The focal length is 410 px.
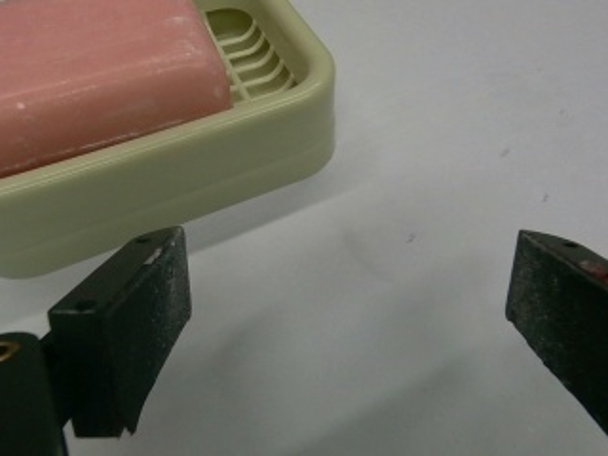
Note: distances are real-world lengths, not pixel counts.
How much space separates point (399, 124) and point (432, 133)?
1.3 centimetres

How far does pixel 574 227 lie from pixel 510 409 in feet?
0.22

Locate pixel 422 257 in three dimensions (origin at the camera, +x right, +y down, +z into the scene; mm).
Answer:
(37, 9, 126)

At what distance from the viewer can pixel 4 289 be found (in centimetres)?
12.0

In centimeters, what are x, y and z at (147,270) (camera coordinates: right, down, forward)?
(-2.9, 0.8, 7.6)

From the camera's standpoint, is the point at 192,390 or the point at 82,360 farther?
the point at 192,390

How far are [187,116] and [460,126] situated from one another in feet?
0.33

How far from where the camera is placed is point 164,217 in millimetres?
126

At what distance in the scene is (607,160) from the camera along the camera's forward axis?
0.487ft

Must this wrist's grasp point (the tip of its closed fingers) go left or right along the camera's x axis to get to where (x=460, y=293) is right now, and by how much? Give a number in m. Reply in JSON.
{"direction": "right", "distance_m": 0.035}

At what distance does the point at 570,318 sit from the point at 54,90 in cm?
12.4

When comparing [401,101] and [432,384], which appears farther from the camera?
[401,101]

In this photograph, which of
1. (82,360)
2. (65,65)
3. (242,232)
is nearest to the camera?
(82,360)

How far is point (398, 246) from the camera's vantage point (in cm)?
12.8

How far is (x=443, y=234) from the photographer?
0.13 m

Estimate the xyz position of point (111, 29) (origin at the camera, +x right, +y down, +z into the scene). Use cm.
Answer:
(-5.2, -5.4, 11.0)

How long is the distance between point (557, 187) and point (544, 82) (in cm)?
5.7

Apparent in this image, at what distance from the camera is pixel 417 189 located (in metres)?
0.14

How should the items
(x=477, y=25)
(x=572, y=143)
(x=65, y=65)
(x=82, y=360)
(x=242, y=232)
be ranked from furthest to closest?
(x=477, y=25)
(x=572, y=143)
(x=242, y=232)
(x=65, y=65)
(x=82, y=360)

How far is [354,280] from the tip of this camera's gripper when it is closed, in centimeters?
1.4

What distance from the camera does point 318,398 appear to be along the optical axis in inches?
4.11

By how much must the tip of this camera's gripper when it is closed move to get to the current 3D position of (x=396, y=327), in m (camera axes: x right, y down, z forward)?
(0.014, 0.021, 0.002)

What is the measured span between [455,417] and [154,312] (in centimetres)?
7.7

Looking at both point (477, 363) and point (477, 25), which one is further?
point (477, 25)

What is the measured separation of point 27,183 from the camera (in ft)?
0.33

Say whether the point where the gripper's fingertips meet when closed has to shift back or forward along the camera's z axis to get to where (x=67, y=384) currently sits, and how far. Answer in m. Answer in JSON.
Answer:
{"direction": "back", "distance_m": 0.048}

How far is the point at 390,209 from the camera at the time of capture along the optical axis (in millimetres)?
135
